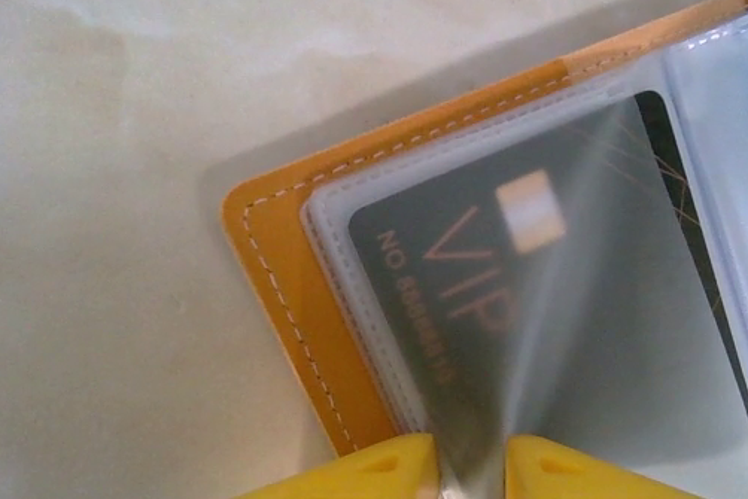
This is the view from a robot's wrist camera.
<question>Are the jaws located right of the holder located at x=280, y=276 in this frame?</question>
<answer>Yes</answer>
<question>Toward which side of the frame must the holder located at x=280, y=276 be moved to get to the black card located at x=487, y=259? Say left or right.</question>
<answer>right</answer>
